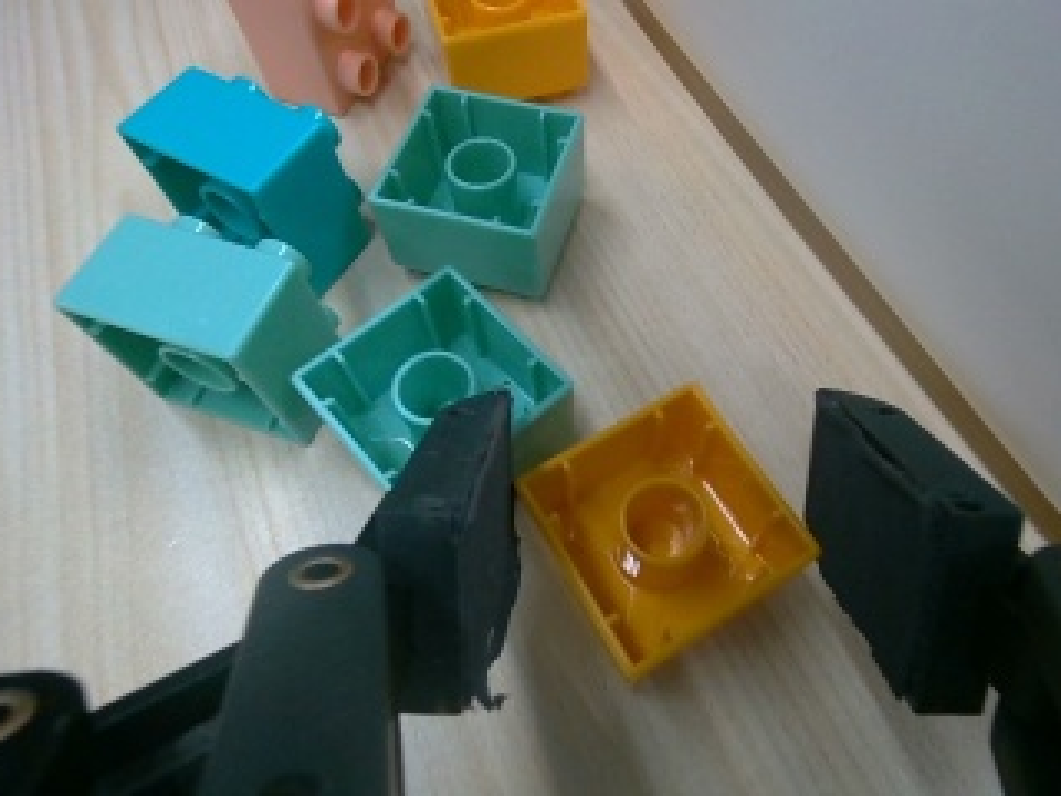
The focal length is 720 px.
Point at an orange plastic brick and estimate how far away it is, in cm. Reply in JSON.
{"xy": [515, 41], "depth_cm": 15.2}
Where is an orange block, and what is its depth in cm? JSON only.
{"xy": [323, 41], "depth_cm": 15.5}
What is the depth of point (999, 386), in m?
0.115
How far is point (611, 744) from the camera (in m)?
0.108
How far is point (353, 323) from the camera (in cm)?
14.3
